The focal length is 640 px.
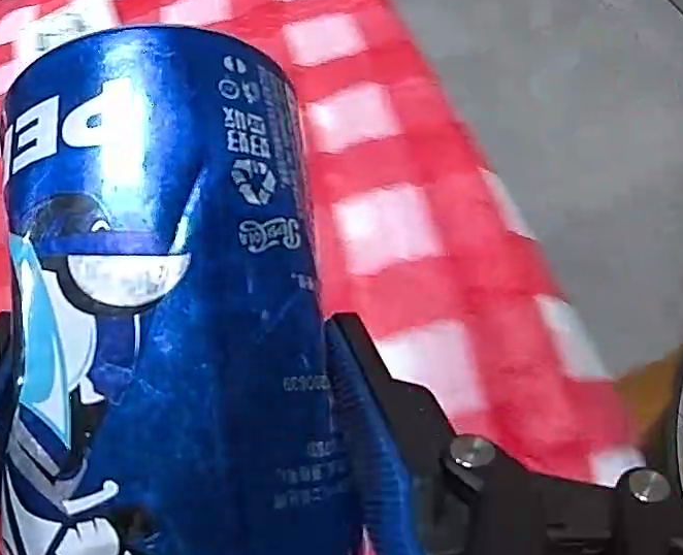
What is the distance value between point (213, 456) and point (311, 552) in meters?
0.023

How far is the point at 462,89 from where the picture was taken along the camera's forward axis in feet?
4.718

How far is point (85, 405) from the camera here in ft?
0.283

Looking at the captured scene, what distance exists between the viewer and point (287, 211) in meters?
0.112

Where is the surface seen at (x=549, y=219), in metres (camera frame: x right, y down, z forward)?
(0.423, -0.100, 1.229)

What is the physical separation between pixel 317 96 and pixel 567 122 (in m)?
1.225

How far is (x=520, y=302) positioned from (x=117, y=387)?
14.6 cm

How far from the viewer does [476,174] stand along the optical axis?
0.753 feet

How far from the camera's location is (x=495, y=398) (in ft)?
0.613

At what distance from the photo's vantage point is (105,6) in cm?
26.7

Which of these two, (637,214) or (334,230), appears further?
(637,214)

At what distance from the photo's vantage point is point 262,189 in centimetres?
10.9

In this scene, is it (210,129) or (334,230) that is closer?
(210,129)

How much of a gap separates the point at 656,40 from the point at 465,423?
5.159 ft

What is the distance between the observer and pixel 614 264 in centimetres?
115.4

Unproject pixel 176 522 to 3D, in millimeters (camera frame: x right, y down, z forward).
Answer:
(-22, 36, 85)

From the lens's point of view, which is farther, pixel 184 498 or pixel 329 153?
pixel 329 153

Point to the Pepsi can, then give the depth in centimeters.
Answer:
(158, 339), 9.0 centimeters
